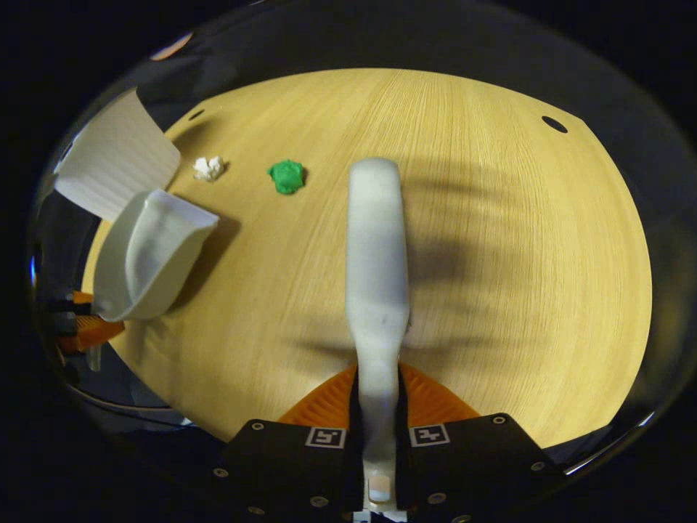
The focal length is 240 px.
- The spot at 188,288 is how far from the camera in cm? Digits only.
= 20.3
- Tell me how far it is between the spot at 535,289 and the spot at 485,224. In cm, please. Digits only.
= 7.1
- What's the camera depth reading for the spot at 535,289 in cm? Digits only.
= 14.2
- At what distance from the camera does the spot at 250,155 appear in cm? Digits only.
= 24.6
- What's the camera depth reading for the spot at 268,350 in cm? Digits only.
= 16.9
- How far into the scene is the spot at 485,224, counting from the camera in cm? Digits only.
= 16.6
